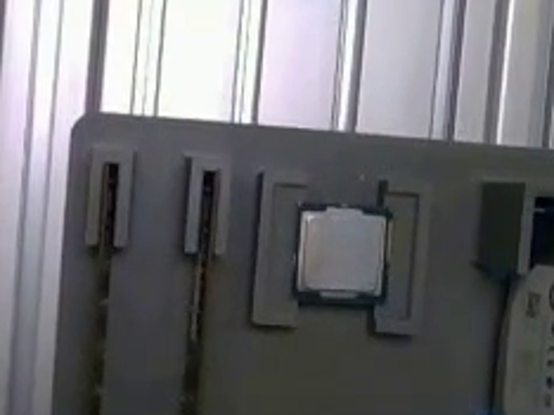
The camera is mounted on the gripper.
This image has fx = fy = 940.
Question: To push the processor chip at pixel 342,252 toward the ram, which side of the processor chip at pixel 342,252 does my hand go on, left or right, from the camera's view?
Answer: right

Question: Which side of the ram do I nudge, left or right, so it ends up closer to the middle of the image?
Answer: left

